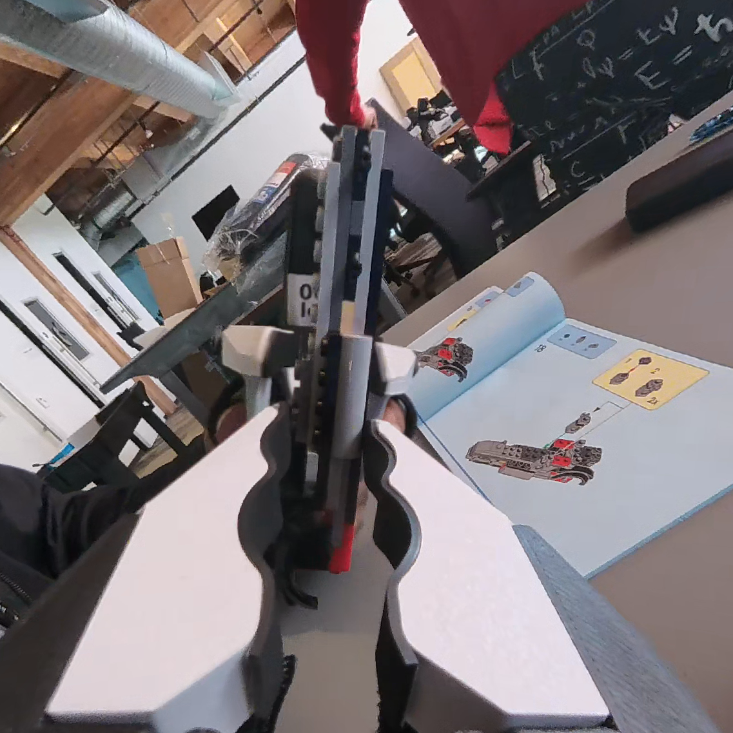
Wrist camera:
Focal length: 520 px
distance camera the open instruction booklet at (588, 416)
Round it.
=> 0.3 m
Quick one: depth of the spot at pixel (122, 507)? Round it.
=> 0.4 m
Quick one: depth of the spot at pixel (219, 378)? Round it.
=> 2.5 m
